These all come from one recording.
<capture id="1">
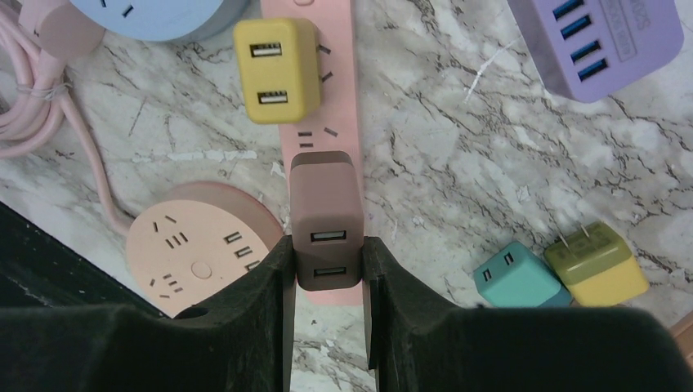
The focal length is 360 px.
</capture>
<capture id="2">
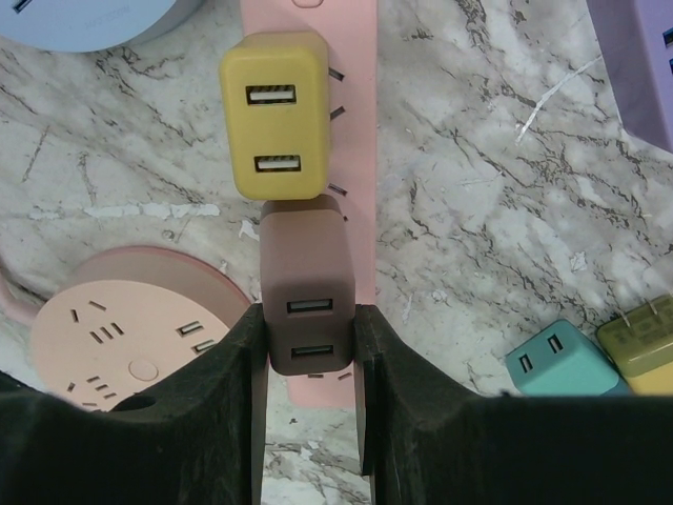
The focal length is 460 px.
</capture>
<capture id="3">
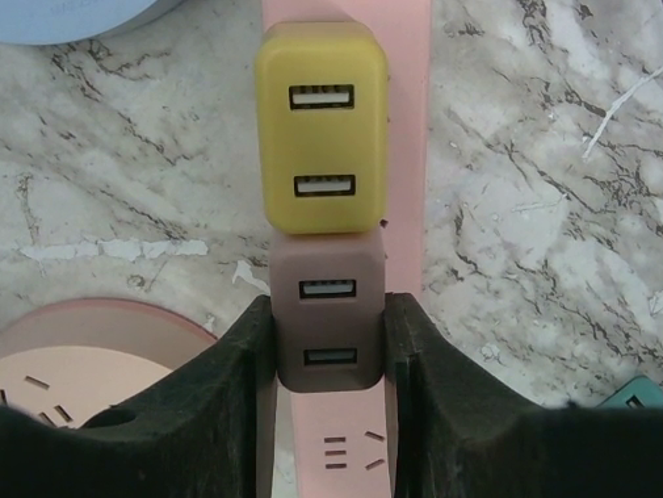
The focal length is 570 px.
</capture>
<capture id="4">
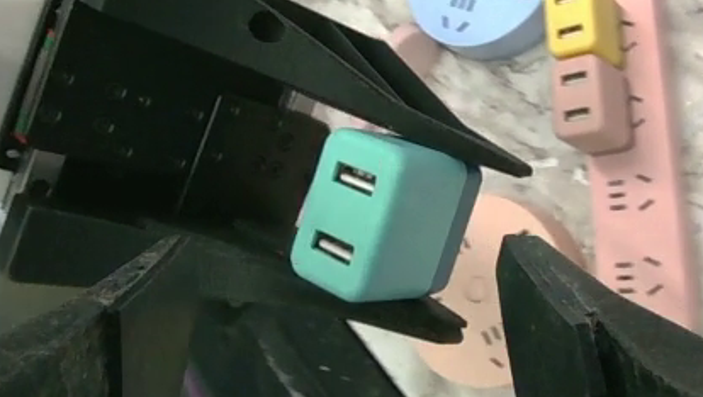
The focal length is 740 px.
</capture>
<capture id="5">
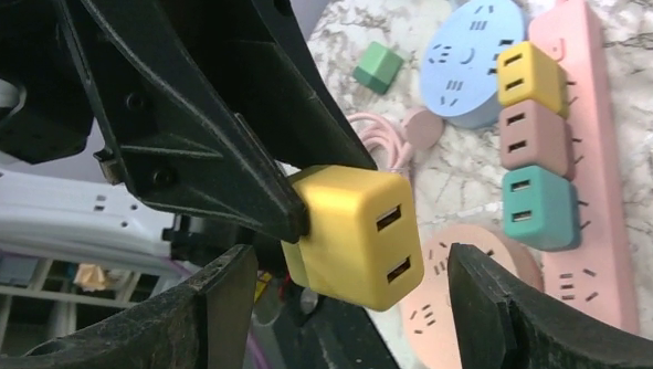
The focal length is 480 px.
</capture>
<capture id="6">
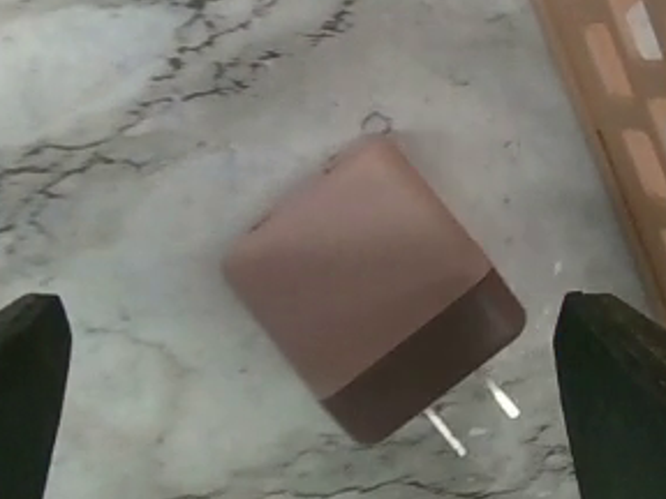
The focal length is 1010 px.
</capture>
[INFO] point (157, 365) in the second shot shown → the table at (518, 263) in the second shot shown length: 18 cm
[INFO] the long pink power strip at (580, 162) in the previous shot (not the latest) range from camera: 28 cm
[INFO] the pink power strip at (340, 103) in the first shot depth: 18 cm
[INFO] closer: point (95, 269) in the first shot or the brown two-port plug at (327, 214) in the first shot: the brown two-port plug at (327, 214) in the first shot
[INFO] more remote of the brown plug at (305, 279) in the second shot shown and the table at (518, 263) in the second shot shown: the table
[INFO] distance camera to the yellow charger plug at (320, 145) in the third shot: 11 cm
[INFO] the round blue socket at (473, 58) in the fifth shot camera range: 38 cm
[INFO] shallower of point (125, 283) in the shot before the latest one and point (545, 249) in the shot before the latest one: point (545, 249) in the shot before the latest one
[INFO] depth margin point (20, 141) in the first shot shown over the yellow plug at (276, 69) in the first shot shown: 10 cm
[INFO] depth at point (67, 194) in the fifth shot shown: 47 cm
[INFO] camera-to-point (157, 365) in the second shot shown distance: 22 cm
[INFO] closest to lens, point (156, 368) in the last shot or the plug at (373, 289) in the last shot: the plug at (373, 289) in the last shot
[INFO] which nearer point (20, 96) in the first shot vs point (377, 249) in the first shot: point (377, 249) in the first shot
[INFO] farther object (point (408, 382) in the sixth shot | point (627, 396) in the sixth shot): point (408, 382) in the sixth shot
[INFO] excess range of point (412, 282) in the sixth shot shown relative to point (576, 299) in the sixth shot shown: 4 cm
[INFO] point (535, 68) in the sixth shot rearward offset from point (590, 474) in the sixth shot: 7 cm
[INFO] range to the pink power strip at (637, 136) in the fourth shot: 37 cm
